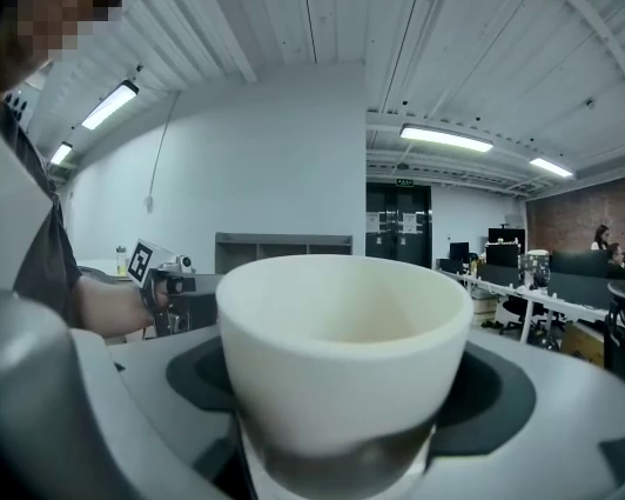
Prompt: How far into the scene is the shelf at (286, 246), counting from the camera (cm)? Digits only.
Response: 109.0

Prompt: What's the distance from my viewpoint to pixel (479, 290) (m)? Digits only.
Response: 2.027

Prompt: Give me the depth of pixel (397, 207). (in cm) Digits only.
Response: 367.3

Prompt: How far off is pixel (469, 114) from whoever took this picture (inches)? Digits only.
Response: 51.0

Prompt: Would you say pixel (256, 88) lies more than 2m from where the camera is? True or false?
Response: False

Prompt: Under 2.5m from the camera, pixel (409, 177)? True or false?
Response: False

